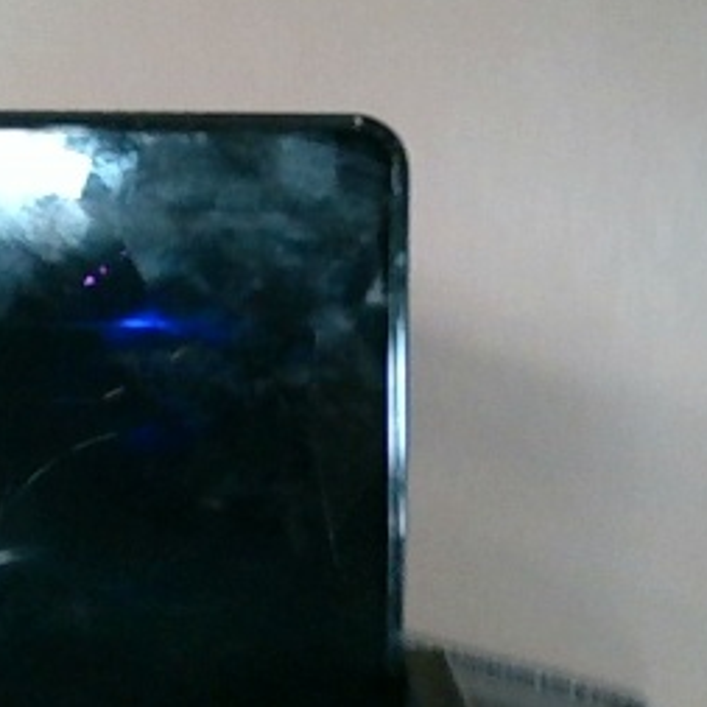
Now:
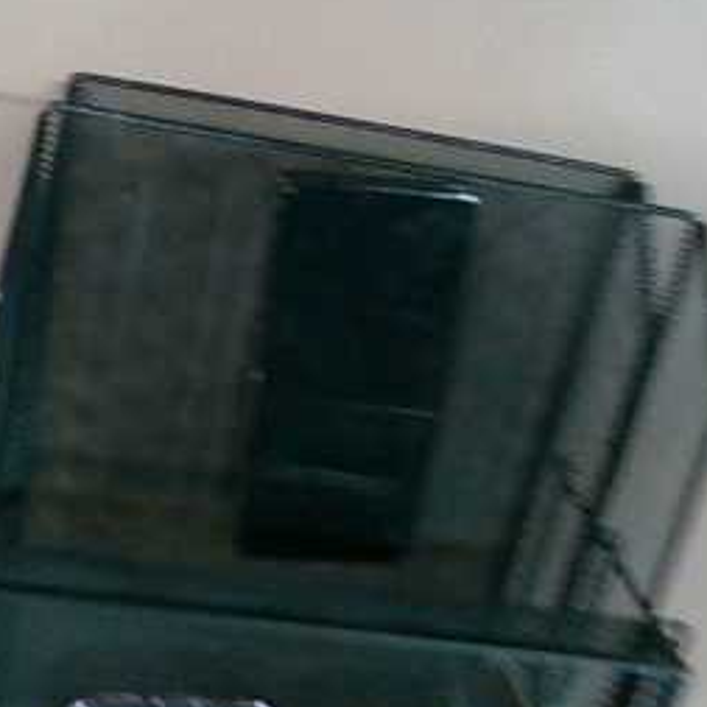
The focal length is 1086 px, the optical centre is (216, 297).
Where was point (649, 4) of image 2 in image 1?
[682, 474]
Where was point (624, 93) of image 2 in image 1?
[641, 587]
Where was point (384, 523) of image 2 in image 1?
out of view
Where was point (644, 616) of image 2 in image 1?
out of view
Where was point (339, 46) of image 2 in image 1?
hidden
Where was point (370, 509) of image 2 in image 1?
out of view
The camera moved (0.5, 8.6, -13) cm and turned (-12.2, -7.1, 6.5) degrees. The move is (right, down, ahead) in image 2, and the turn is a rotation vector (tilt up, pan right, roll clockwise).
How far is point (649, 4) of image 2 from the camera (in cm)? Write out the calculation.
In image 1: (682, 474)
Lens distortion: small
Corrected for the turn = (682, 474) rotated by (12.2, 7.1, -6.5) degrees = (852, 180)
Shift in x = 852 - 649 = 203 px
Pixels from centre = 852 - 216 = 636 px
Depth = (focal length * move right - pixels from centre * move ahead) / shift = (1086 * 0.5 - 636 * (-13)) / 203 = (543 - (-8268)) / 203 = 8811 / 203 = 43.4 cm
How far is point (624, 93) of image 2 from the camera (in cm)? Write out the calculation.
In image 1: (641, 587)
Lens distortion: small
Corrected for the turn = (641, 587) rotated by (12.2, 7.1, -6.5) degrees = (808, 301)
Shift in y = 301 - 93 = 208 px
Pixels from centre = 301 - 297 = 4 px
Depth = (focal length * move down - pixels from centre * move ahead) / shift = (1086 * 8.6 - 4 * (-13)) / 208 = (9339.6 - (-52)) / 208 = 9391.6 / 208 = 45.2 cm
